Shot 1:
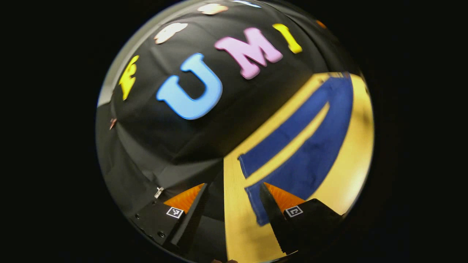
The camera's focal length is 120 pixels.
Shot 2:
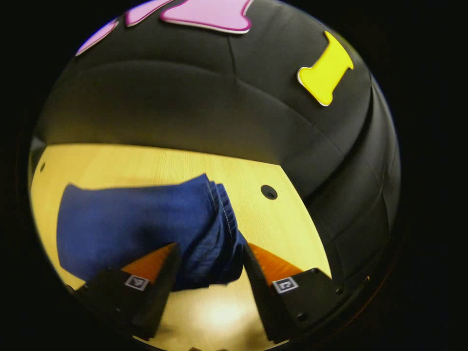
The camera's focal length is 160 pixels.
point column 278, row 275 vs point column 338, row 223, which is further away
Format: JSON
{"estimate": "point column 338, row 223"}
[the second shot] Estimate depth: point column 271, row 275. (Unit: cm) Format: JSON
{"estimate_cm": 7.9}
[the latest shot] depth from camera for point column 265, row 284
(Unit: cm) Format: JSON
{"estimate_cm": 7.0}
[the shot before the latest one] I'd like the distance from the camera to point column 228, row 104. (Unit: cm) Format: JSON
{"estimate_cm": 48.9}
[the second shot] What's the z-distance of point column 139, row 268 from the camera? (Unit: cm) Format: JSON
{"estimate_cm": 7.3}
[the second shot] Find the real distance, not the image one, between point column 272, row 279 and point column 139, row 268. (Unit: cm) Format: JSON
{"estimate_cm": 8.8}
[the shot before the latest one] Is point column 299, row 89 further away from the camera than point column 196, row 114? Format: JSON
{"estimate": true}
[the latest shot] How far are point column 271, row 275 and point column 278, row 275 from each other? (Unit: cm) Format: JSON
{"estimate_cm": 0.5}
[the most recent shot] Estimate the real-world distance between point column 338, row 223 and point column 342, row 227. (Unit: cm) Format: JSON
{"estimate_cm": 5.9}
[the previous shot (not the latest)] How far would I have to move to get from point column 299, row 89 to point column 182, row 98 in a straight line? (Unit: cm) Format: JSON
{"estimate_cm": 61.9}
